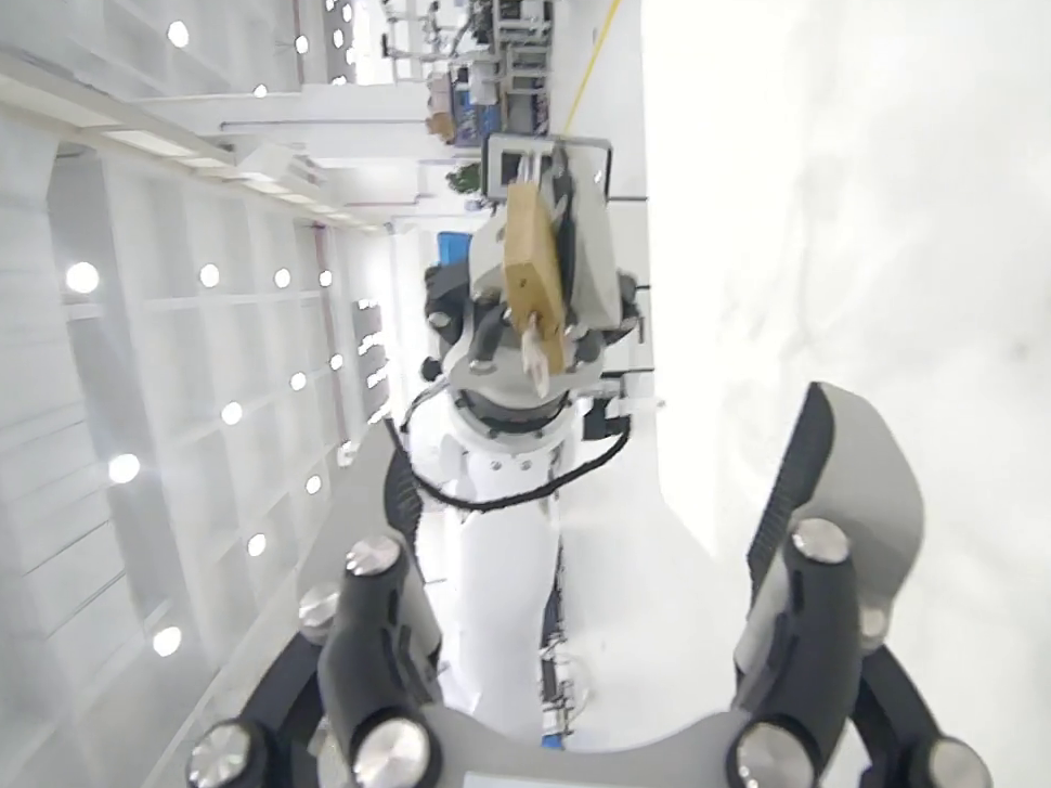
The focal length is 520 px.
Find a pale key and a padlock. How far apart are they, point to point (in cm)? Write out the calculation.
Pale key: pixel (539, 357), depth ≈ 15.0 cm
Padlock: pixel (530, 258), depth ≈ 13.5 cm
Difference in the image plane ≈ 2.4 cm
Depth difference = 15.0 - 13.5 = 1.5 cm
Straight-line distance = √(difference in the image plane² + depth difference²) = √(2.4² + 1.5²) = 2.8 cm
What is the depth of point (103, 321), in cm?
299.4
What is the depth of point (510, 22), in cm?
441.2
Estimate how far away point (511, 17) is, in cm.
441.4
